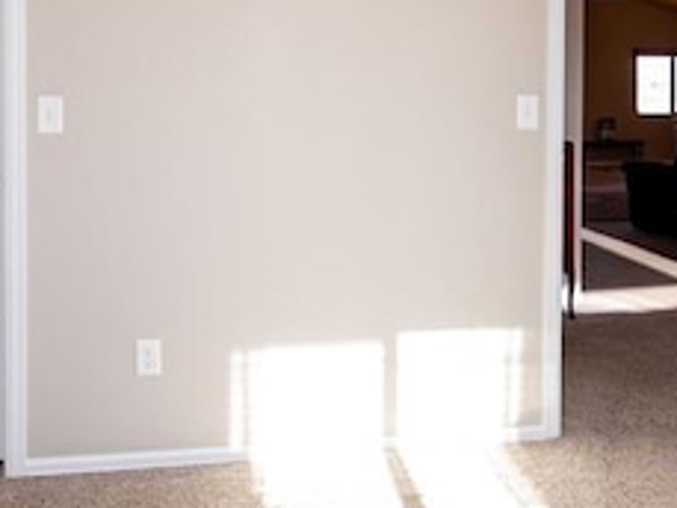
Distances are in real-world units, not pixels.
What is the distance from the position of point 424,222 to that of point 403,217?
75 millimetres

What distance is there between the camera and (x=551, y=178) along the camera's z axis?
13.0ft

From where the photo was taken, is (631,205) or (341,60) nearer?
(341,60)

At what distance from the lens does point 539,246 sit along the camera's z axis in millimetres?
3980

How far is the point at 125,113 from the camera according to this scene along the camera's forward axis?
3.66 meters

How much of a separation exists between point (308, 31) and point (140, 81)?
563 mm

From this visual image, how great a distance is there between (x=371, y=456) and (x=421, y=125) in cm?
111

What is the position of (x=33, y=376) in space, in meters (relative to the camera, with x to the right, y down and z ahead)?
(-0.95, 0.38, 3.69)

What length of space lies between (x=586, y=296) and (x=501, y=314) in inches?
129

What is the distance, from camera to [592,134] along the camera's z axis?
628 inches

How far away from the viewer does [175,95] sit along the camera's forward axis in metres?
3.69

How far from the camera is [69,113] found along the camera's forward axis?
362 cm

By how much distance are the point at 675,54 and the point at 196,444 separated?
13981mm

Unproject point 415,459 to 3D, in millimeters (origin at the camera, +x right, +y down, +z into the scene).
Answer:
(254, 673, 3848)

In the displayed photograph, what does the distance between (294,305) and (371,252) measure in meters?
0.31

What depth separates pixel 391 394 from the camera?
3.93m

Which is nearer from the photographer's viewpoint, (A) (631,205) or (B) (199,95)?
(B) (199,95)

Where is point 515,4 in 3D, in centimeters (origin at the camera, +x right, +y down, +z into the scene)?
(59, -84, 386)

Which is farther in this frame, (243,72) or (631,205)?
(631,205)

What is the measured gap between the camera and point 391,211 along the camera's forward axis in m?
3.86

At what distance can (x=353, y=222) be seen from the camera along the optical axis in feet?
12.6
